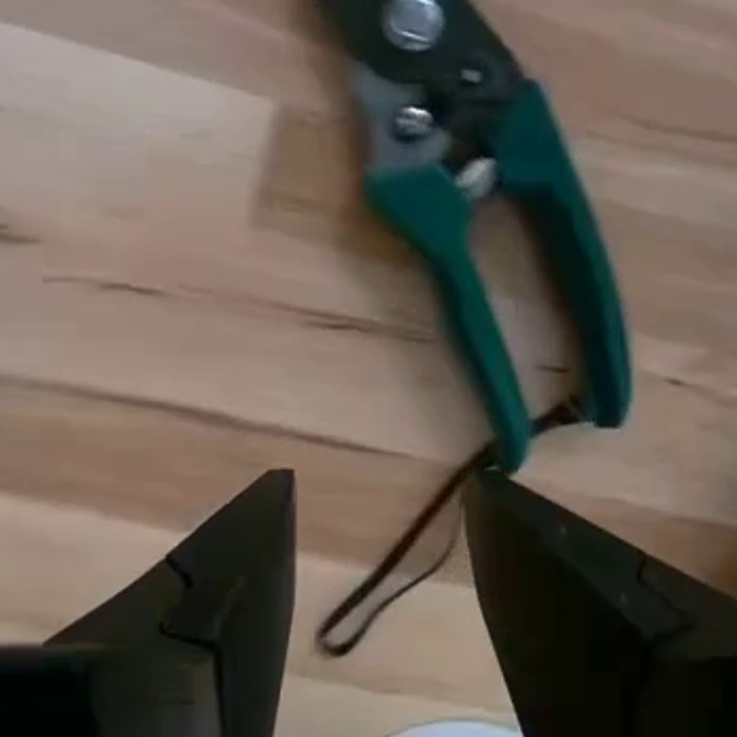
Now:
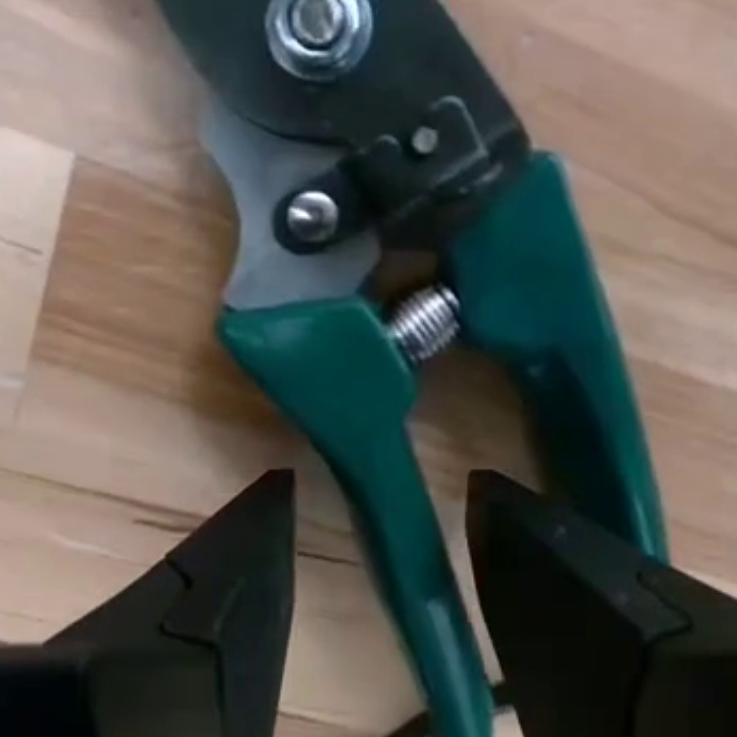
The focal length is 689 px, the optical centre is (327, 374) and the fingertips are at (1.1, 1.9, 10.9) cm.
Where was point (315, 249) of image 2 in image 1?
[411, 139]
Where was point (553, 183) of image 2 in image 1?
[538, 92]
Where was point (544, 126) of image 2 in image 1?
[531, 65]
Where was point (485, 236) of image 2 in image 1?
[504, 127]
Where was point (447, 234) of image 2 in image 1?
[484, 127]
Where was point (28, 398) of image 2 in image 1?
[250, 250]
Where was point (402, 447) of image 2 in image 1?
[467, 247]
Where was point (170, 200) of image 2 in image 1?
[330, 122]
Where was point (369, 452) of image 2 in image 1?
[451, 247]
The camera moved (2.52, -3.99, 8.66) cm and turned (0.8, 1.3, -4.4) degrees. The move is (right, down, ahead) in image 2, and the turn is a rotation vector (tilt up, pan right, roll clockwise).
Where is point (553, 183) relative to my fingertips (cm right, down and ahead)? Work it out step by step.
Same point in image 1: (538, 92)
Lens distortion: small
Without the rotation = (538, 92) rotated by (-0.8, -1.3, 4.4) degrees = (540, 121)
Parallax in y = 121 - 183 = -62 px
Pixels from centre = 121 - 374 = -253 px
Depth = (focal length * move down - pixels from centre * move ahead) / parallax = (689 * (-3.99) - (-253) * 8.66) / (-62) = (-2749.11 - (-2190.98)) / (-62) = -558.13 / (-62) = 9.0 cm
Right of the camera = (x - centre x) * depth / focal length = (553 - 327) * 9.0 / 689 = 3.0 cm
Down from the camera = (y - centre y) * depth / focal length = (183 - 374) * 9.0 / 689 = -2.5 cm
Offset = (right, down, depth) - fingertips = (3.0, -2.5, 9.0) - (1.1, 1.9, 10.9) = (1.9, -4.4, -1.9) cm
Is that point where the fingertips would close? no
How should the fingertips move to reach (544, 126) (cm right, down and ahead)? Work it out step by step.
Same point in image 1: (531, 65)
Lens distortion: small
Without the rotation = (531, 65) rotated by (-0.8, -1.3, 4.4) degrees = (535, 94)
Parallax in y = 94 - 126 = -32 px
Pixels from centre = 94 - 374 = -280 px
Depth = (focal length * move down - pixels from centre * move ahead) / parallax = (689 * (-3.99) - (-280) * 8.66) / (-32) = (-2749.11 - (-2424.8)) / (-32) = -324.31 / (-32) = 10.1 cm
Right of the camera = (x - centre x) * depth / focal length = (544 - 327) * 10.1 / 689 = 3.2 cm
Down from the camera = (y - centre y) * depth / focal length = (126 - 374) * 10.1 / 689 = -3.6 cm
Offset = (right, down, depth) - fingertips = (3.2, -3.6, 10.1) - (1.1, 1.9, 10.9) = (2.1, -5.5, -0.8) cm
Is that point where the fingertips would close? no
